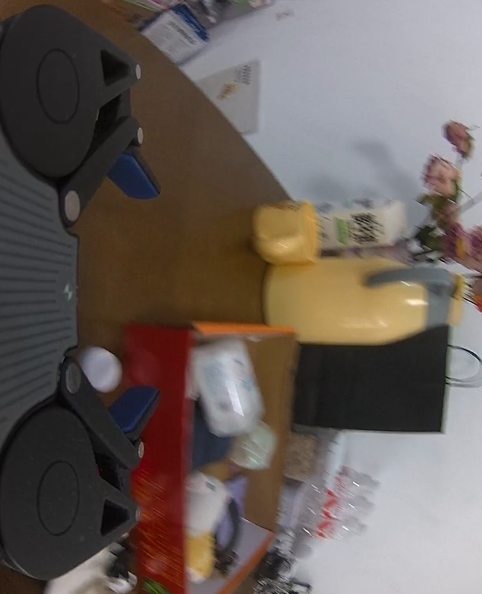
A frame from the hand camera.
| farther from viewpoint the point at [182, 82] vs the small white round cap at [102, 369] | point at [182, 82] |
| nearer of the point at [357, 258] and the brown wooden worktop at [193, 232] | brown wooden worktop at [193, 232] |
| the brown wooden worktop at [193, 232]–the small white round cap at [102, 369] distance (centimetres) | 17.0 |
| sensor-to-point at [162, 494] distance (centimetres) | 17.3 |
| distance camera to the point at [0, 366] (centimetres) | 3.7 |
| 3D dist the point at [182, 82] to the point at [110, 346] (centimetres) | 29.3 |
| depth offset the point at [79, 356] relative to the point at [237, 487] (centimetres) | -18.1 |
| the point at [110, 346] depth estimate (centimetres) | 20.2 |
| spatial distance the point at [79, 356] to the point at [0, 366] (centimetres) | 15.7 |
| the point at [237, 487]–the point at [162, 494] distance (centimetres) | 23.0 |
